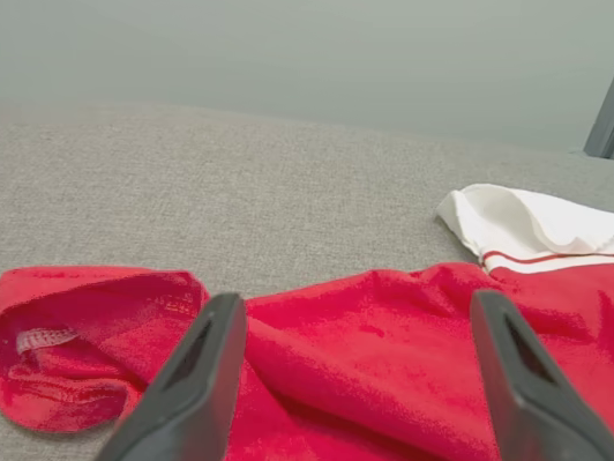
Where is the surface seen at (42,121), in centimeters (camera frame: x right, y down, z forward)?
(-18.5, -7.6, 42.0)

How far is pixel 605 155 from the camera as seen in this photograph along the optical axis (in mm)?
738

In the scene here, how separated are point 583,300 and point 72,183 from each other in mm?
285

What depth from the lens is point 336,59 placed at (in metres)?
0.683

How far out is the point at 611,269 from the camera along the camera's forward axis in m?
0.274

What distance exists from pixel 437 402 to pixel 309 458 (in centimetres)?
5.0

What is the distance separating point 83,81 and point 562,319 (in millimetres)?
668

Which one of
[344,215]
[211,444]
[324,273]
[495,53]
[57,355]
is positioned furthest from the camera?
[495,53]

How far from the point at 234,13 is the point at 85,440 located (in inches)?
22.03

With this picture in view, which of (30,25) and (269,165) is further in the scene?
(30,25)

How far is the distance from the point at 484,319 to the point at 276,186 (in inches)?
10.41

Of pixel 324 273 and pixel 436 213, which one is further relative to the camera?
pixel 436 213

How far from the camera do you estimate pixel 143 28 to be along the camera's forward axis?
2.257 ft

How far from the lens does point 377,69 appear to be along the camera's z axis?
68.6 centimetres

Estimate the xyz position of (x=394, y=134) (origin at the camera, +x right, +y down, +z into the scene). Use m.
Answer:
(0.067, -0.073, 0.434)

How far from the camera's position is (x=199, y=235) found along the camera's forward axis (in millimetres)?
303

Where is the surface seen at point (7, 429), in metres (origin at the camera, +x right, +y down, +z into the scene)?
(-0.106, 0.071, 0.212)

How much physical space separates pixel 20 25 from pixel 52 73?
0.062 metres

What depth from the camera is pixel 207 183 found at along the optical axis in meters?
0.347

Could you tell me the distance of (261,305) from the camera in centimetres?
24.2

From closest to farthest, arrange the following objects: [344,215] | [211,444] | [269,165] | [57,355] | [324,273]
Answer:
[211,444]
[57,355]
[324,273]
[344,215]
[269,165]

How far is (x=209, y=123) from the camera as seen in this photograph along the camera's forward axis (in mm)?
433

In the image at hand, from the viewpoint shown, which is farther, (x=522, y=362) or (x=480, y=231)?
(x=480, y=231)
